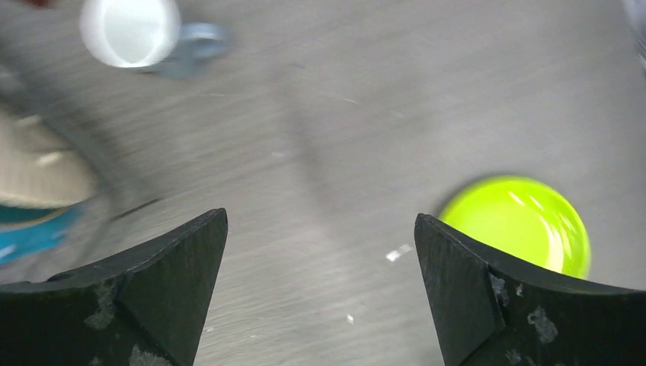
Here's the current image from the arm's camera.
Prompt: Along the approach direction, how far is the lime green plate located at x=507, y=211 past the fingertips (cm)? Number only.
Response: 10.9

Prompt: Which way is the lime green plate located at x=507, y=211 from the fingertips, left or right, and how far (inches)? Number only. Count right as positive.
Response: 7.4

